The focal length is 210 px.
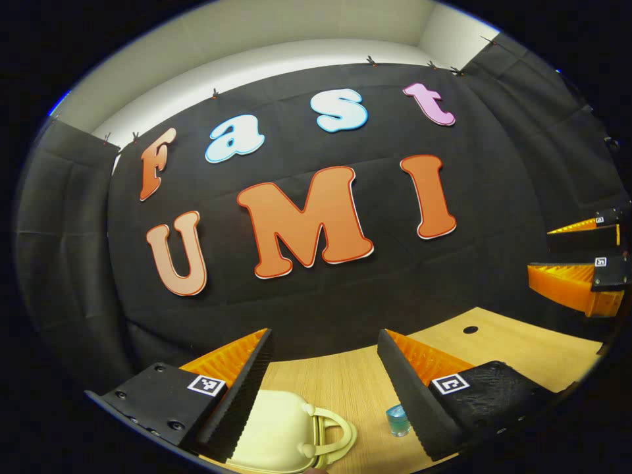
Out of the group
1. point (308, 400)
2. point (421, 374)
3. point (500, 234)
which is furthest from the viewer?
point (500, 234)

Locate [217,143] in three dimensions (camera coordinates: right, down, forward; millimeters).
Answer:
(-380, -405, 672)

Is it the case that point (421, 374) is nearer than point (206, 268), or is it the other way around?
point (421, 374)

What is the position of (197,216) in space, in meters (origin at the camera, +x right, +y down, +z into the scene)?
(-0.424, -0.085, 0.664)

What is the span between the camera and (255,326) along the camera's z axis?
2.166 feet

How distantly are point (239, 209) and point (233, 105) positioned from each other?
1.787 feet

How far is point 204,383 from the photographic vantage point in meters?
0.058

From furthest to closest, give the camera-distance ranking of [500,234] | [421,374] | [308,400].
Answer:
[500,234], [308,400], [421,374]

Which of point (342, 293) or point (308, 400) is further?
point (342, 293)

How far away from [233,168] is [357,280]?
1.991 ft

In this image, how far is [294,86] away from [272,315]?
1.022 meters

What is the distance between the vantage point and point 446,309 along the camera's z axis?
63.4 cm

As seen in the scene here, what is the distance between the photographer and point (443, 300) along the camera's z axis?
63.6 cm

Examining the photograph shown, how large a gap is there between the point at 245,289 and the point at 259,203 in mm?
325

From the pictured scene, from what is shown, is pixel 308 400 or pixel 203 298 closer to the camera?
pixel 308 400

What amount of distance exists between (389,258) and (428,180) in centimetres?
34.5

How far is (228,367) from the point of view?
0.277 feet

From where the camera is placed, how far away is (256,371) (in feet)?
0.310

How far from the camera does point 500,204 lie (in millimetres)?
635

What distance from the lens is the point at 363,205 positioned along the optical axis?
65.1 cm

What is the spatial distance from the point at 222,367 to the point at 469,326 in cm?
77.5

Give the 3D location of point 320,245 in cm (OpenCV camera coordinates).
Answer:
(1.5, 3.1, 65.3)

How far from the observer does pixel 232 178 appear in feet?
2.186
